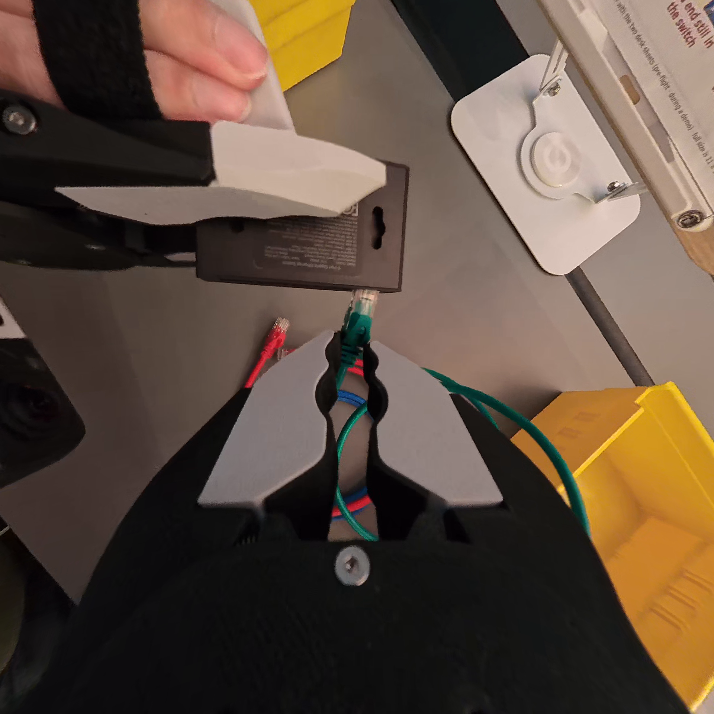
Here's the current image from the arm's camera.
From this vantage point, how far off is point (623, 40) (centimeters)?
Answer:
Looks like 19.0 centimeters.
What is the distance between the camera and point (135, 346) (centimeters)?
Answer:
Roughly 27.0 centimeters.
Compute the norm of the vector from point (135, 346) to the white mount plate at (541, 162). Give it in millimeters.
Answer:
Around 459 millimeters.
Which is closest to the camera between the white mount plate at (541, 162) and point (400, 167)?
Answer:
It's point (400, 167).
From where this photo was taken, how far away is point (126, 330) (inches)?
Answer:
The camera is 10.6 inches from point (126, 330).
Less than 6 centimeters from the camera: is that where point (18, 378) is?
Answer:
no
